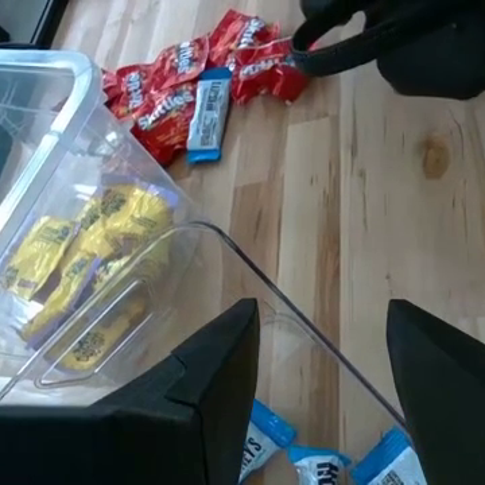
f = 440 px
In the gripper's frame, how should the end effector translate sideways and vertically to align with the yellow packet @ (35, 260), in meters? left: 0.226, down: 0.082
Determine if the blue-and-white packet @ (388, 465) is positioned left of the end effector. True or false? false
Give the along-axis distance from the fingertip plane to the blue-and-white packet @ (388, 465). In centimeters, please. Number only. 7.0
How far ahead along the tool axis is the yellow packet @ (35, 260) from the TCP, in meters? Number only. 0.245
